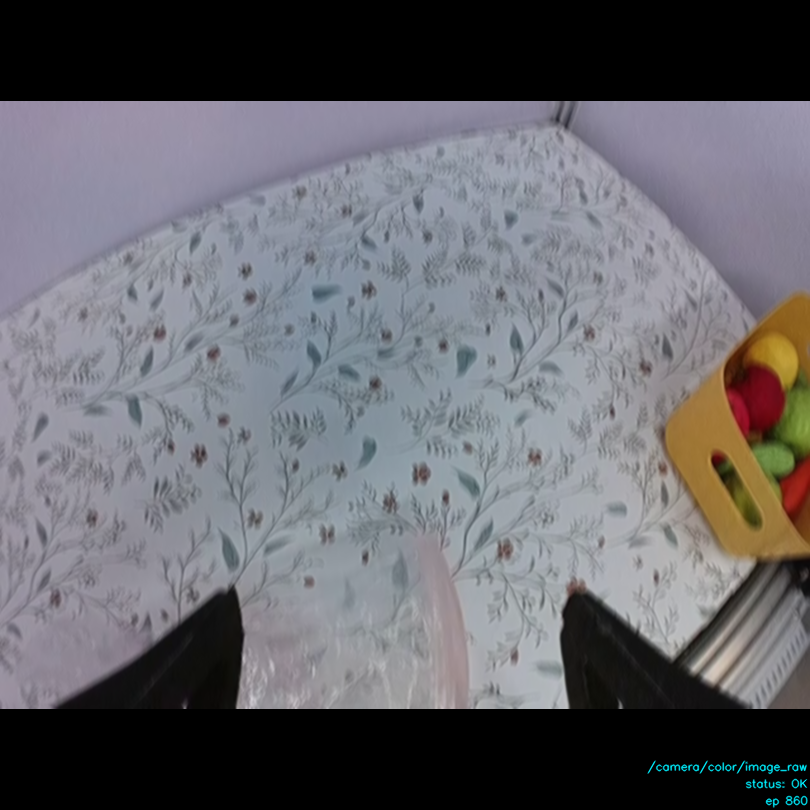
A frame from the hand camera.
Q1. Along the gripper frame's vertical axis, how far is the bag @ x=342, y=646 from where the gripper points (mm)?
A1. Down by 215 millimetres

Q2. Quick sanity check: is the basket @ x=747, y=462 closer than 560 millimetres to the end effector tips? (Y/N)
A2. Y

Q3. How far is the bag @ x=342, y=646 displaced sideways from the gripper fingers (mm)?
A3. Left by 47 millimetres

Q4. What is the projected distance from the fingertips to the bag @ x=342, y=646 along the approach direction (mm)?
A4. 124 millimetres

